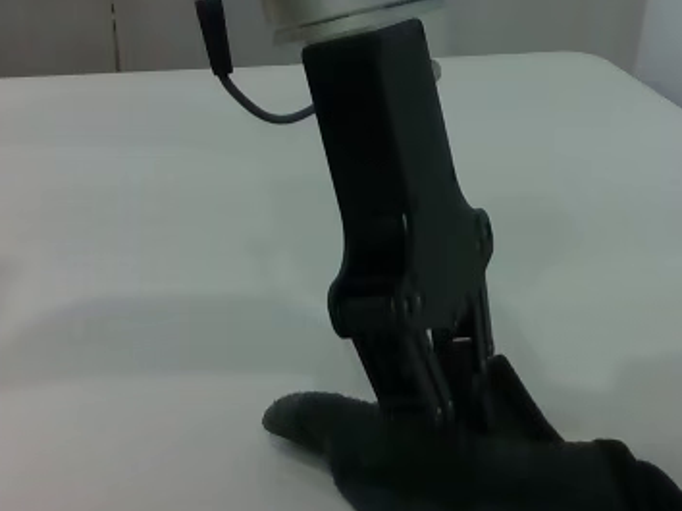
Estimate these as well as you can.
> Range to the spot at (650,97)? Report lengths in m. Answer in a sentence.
The spot at (650,97) sits 0.797 metres from the camera.
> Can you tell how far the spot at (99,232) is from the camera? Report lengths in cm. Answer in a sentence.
The distance from the camera to the spot at (99,232) is 57.2 centimetres.
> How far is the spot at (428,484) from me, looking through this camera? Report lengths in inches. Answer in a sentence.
Measured from the camera, the spot at (428,484) is 15.5 inches away.
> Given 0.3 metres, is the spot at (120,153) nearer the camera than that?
No
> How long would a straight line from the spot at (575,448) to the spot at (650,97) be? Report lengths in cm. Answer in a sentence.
From the spot at (575,448) to the spot at (650,97) it is 46.1 centimetres.
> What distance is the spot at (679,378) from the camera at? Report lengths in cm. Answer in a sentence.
The distance from the camera to the spot at (679,378) is 48.3 centimetres.
